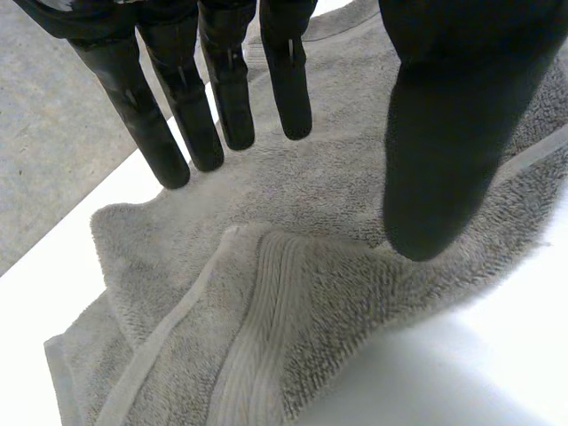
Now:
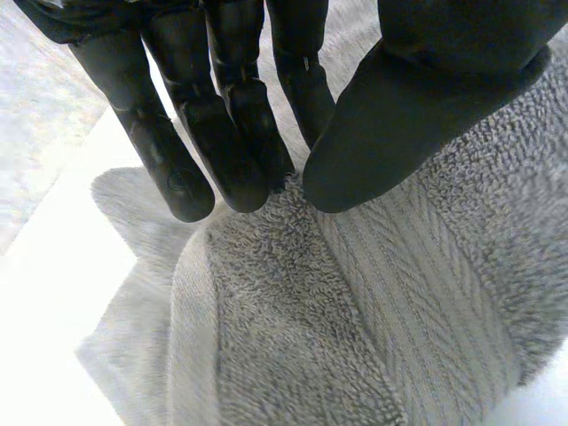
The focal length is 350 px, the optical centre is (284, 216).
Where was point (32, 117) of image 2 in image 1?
[80, 139]
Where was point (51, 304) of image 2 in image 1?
[51, 301]
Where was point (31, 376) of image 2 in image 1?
[17, 359]
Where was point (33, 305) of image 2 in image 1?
[37, 298]
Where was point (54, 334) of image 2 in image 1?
[46, 327]
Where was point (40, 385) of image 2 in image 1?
[22, 369]
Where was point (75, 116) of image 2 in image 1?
[116, 143]
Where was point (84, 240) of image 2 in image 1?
[92, 252]
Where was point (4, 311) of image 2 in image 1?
[15, 297]
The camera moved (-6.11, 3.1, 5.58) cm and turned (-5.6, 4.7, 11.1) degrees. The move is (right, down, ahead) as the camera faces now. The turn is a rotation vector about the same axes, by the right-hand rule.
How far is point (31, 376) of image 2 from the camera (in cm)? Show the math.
In image 1: (17, 359)
Lens distortion: small
With the camera's turn undone = (17, 359) rotated by (5.6, -4.7, -11.1) degrees = (13, 380)
Shift in x = 13 − 31 = -18 px
Pixels from centre = 13 − 284 = -271 px
Depth = (focal length × move right − pixels from centre × move ahead) / shift = (350 × (-6.11) − (-271) × 5.58) / (-18) = (-2138.5 − (-1512.18)) / (-18) = -626.32 / (-18) = 34.8 cm
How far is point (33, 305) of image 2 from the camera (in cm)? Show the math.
In image 1: (37, 298)
Lens distortion: small
With the camera's turn undone = (37, 298) rotated by (5.6, -4.7, -11.1) degrees = (17, 317)
Shift in x = 17 − 33 = -16 px
Pixels from centre = 17 − 284 = -267 px
Depth = (focal length × move right − pixels from centre × move ahead) / shift = (350 × (-6.11) − (-267) × 5.58) / (-16) = (-2138.5 − (-1489.86)) / (-16) = -648.64 / (-16) = 40.5 cm
